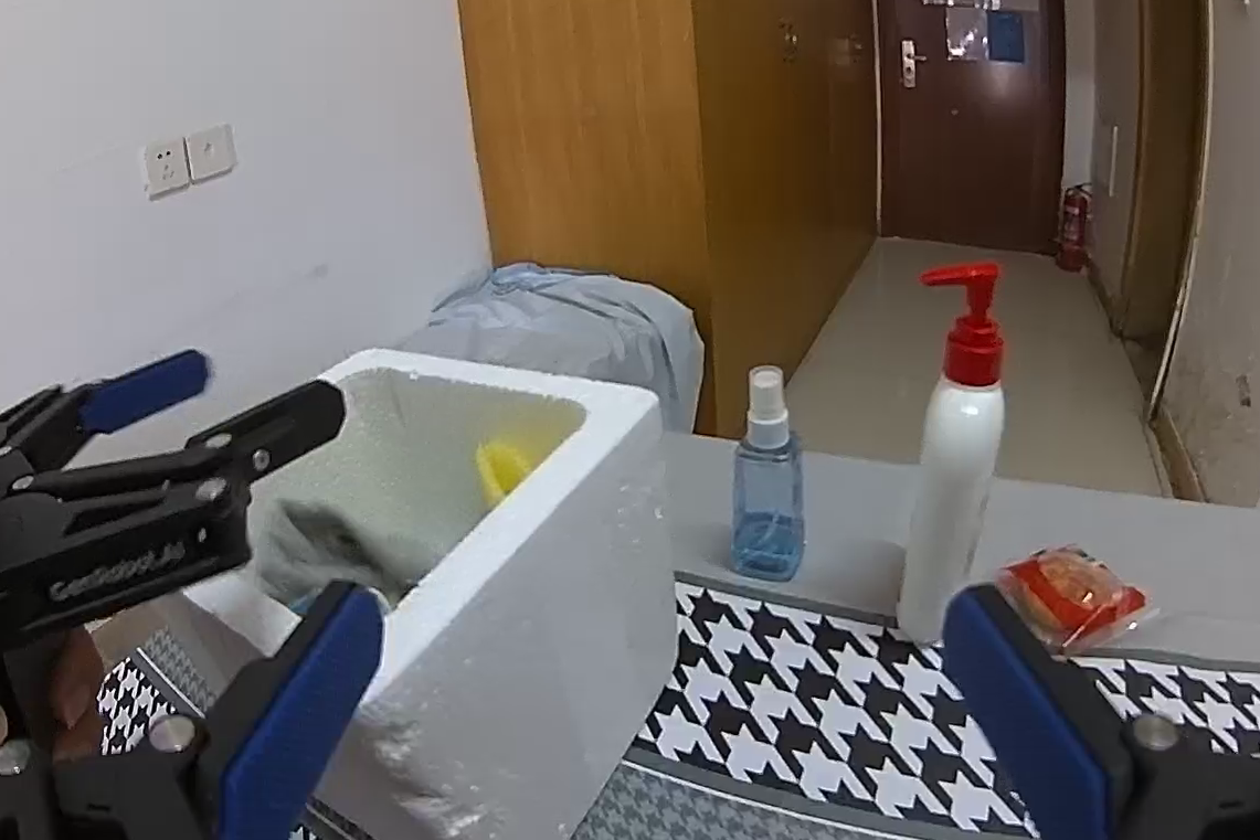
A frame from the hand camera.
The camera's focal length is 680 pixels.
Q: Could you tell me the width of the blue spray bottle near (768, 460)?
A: It's about 3.8 cm across.
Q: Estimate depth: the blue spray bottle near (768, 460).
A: Somewhere near 36.0 cm.
